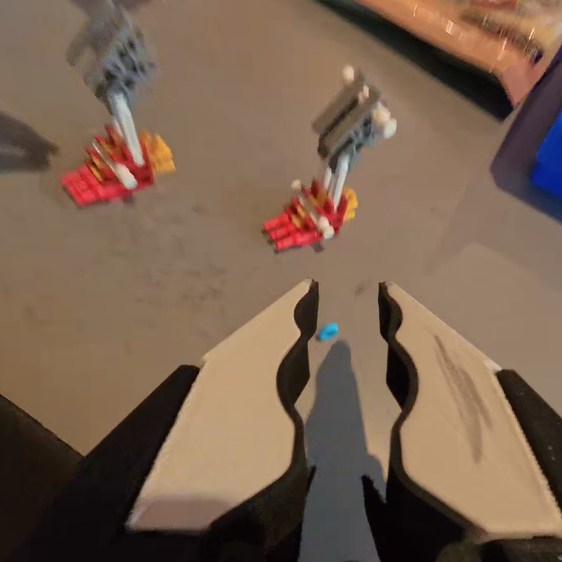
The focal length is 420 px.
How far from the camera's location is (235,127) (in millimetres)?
263

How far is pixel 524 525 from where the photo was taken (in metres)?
0.054

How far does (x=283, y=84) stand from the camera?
286 millimetres

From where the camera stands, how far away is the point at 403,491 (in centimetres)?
6.6

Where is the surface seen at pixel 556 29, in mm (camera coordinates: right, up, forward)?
(231, 206, 335)

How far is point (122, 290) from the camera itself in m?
0.200

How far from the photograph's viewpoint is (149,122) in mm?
258

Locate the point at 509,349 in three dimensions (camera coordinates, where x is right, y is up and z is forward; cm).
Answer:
(11.7, -3.5, 19.0)

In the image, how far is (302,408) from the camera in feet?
0.565

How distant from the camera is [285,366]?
0.095 metres

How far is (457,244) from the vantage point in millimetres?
225

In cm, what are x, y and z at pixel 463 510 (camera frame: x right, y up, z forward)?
(2.9, -3.6, 5.7)
